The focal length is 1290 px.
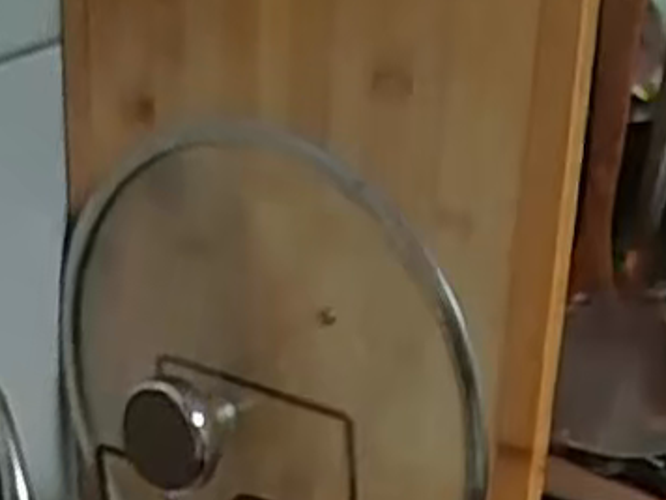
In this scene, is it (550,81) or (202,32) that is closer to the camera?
(550,81)

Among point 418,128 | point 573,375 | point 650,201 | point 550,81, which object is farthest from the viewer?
point 650,201

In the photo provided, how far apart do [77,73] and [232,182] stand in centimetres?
11.7

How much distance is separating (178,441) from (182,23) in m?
0.212

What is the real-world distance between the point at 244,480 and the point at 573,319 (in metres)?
0.203

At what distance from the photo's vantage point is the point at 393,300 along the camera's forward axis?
0.708 m

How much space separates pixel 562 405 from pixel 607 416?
0.033 metres

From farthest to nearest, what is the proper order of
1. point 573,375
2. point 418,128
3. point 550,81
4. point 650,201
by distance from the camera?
point 650,201
point 573,375
point 418,128
point 550,81

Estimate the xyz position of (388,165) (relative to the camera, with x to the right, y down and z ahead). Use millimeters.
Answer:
(29, -44, 675)

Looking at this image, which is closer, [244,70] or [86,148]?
[244,70]

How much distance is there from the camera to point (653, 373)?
75.9 cm

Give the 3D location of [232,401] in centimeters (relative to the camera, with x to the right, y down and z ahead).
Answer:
(-5.2, 8.1, 71.3)

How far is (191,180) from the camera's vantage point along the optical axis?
0.727 meters

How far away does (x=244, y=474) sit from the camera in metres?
0.732

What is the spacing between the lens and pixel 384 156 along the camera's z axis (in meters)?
0.671

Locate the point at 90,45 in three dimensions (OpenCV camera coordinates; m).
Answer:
(-0.129, -0.111, 0.741)

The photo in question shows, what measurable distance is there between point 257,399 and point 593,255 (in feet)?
0.688

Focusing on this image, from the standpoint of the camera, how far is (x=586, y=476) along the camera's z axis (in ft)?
2.743

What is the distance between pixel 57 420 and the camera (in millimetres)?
798

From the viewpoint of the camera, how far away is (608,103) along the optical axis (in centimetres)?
72.3

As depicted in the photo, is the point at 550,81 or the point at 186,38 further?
the point at 186,38

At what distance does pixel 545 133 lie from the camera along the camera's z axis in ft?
1.876

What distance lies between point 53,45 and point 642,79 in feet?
1.091
